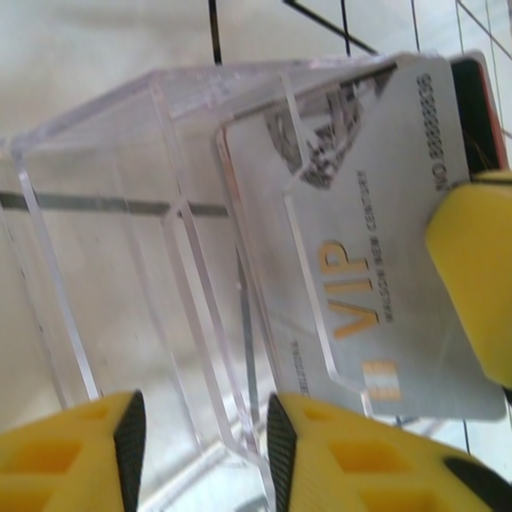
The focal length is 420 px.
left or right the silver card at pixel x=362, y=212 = right
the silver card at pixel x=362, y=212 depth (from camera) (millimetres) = 104
